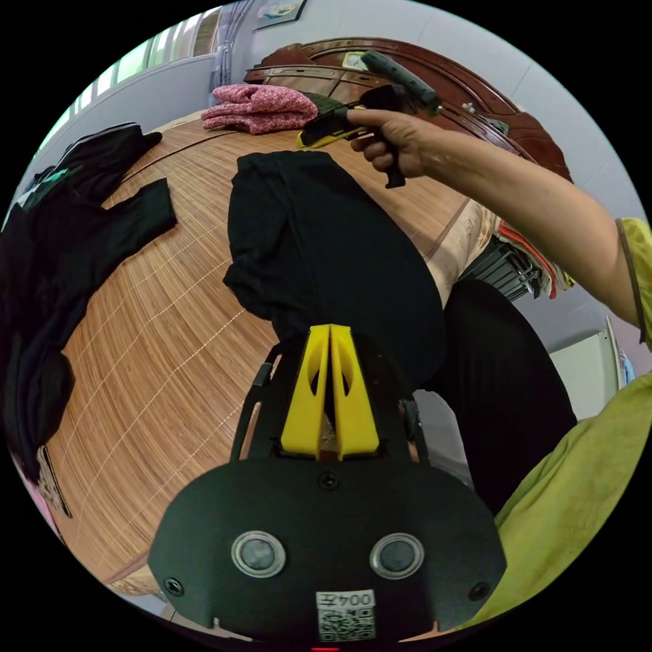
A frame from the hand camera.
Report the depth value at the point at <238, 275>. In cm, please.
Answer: 20.2
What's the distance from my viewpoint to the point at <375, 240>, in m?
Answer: 0.265
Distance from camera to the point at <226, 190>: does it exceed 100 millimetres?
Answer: yes
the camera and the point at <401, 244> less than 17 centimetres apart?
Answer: no
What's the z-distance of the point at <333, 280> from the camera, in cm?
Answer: 22.5
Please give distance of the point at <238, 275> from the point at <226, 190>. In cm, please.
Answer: 25.3
